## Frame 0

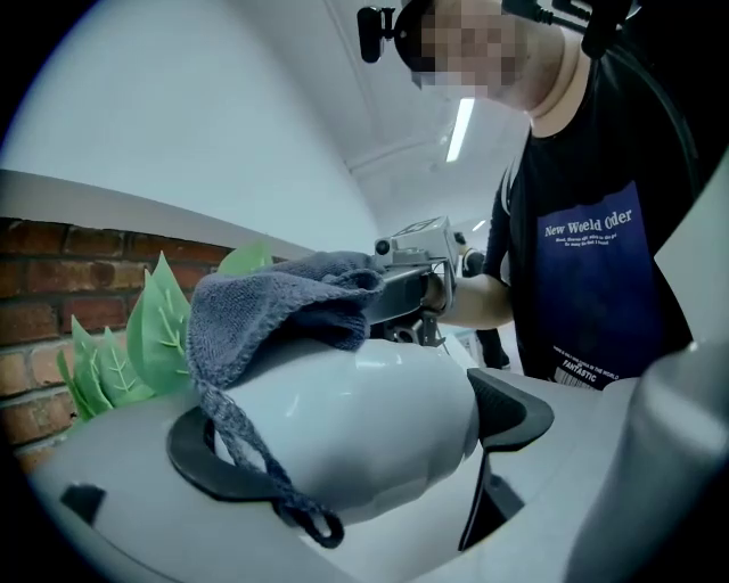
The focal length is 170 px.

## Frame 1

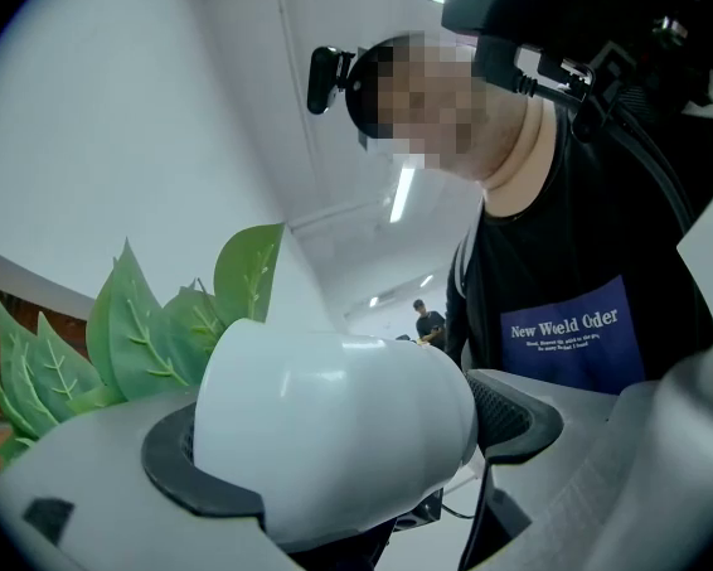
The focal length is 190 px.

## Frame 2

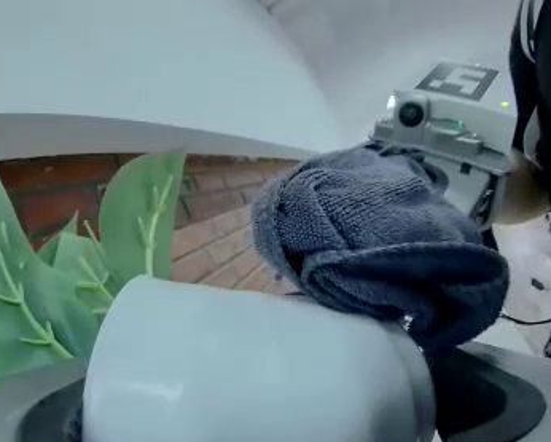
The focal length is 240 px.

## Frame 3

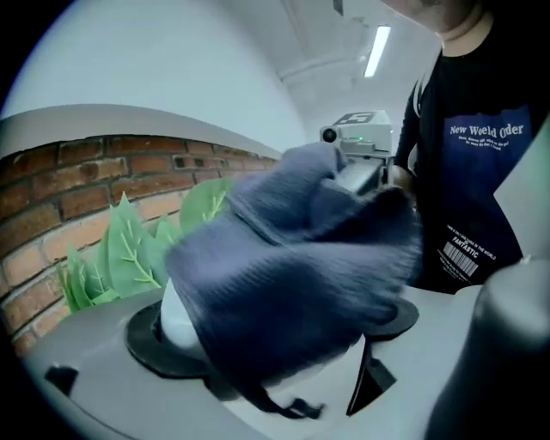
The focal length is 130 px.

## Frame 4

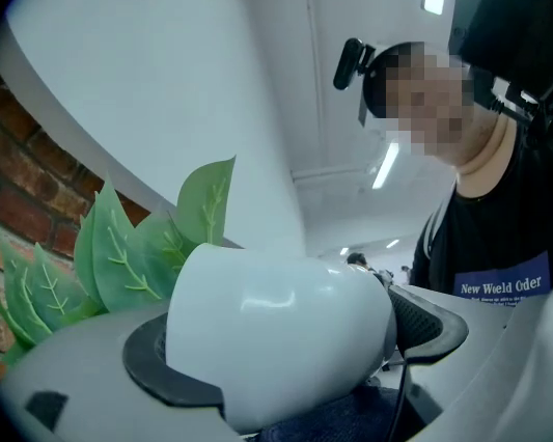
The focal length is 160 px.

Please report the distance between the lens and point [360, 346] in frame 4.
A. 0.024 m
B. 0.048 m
B. 0.048 m
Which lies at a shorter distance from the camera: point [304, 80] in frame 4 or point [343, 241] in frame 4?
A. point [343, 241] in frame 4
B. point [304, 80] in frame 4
B. point [304, 80] in frame 4
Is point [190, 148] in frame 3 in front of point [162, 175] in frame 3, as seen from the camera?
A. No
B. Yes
A. No
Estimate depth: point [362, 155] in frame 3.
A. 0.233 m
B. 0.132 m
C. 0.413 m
B. 0.132 m
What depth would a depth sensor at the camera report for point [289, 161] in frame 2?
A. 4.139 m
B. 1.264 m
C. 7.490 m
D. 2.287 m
B. 1.264 m
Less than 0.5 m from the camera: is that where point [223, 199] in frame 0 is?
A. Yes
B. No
A. Yes
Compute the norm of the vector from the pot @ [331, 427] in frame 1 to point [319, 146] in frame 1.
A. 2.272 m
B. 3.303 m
A. 2.272 m
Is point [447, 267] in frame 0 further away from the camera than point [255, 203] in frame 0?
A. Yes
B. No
B. No
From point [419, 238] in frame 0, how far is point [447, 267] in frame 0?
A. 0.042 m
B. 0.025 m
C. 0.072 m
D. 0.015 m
A. 0.042 m
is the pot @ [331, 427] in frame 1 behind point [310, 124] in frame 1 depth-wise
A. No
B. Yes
A. No
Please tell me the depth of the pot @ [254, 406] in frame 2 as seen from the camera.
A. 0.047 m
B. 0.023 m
A. 0.047 m
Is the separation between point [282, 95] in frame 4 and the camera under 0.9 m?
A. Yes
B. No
B. No
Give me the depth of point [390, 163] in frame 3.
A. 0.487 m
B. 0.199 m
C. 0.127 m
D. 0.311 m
C. 0.127 m
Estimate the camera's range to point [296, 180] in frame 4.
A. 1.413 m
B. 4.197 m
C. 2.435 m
C. 2.435 m
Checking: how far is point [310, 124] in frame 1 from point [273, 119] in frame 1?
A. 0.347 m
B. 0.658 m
A. 0.347 m
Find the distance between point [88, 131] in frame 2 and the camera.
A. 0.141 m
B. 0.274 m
B. 0.274 m
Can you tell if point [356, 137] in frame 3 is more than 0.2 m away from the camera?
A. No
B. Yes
A. No
